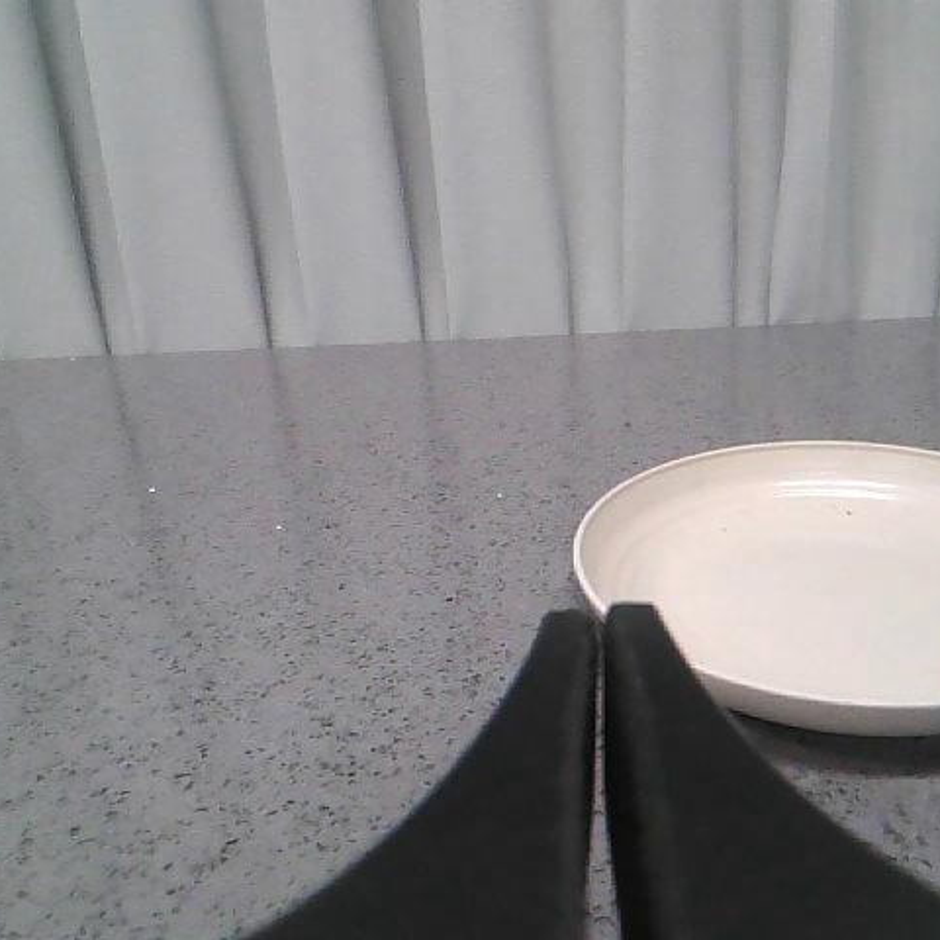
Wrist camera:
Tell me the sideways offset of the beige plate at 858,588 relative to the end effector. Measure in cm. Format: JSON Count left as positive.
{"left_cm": -10.3}
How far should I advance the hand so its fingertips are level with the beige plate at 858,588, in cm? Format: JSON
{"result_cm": 21.5}
